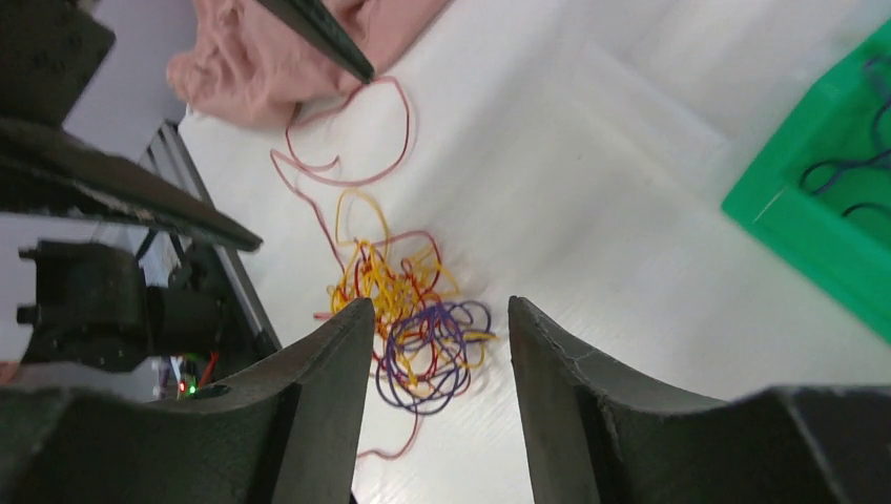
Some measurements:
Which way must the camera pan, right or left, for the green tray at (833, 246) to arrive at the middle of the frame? right
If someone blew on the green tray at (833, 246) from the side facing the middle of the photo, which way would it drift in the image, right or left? right
